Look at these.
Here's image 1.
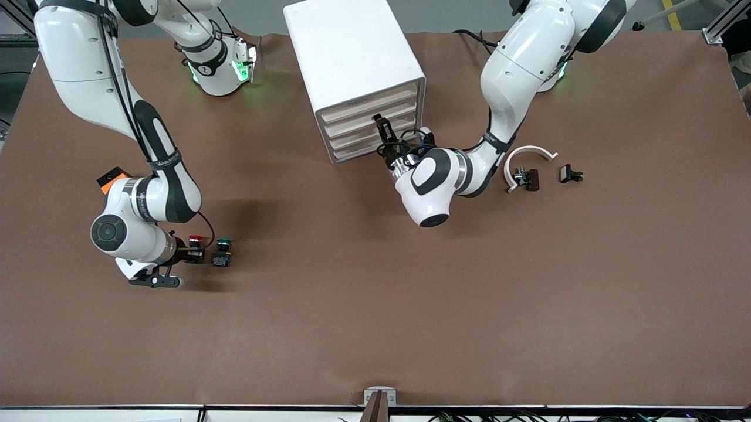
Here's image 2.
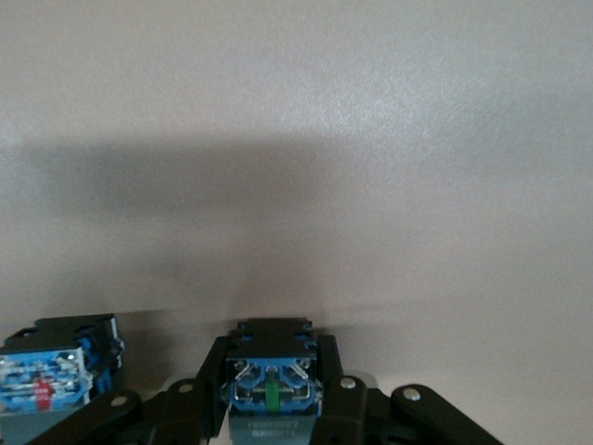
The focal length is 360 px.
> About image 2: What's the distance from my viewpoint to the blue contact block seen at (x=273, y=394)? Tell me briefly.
About 131 mm.
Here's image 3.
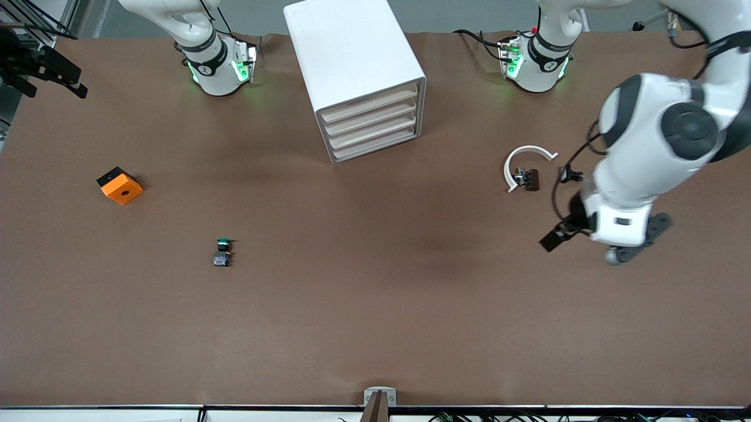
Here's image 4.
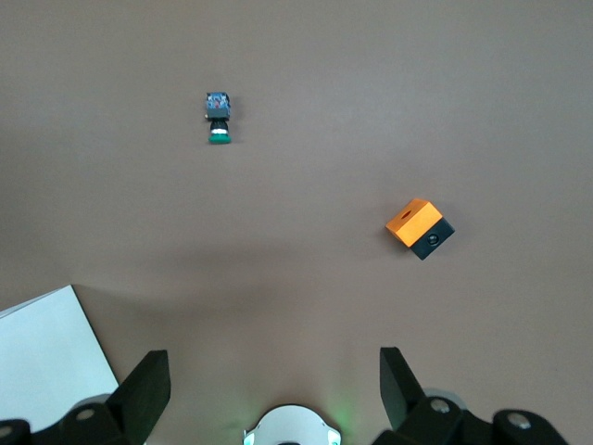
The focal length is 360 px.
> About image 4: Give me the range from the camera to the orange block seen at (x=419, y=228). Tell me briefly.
Depth: 565 mm.
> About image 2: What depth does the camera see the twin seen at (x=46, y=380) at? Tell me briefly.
About 130 mm.
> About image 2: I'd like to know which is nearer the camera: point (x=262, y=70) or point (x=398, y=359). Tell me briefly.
The nearer one is point (x=262, y=70).
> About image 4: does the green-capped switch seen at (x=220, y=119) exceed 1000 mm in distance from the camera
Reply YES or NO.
NO
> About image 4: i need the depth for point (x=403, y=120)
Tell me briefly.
615 mm from the camera.
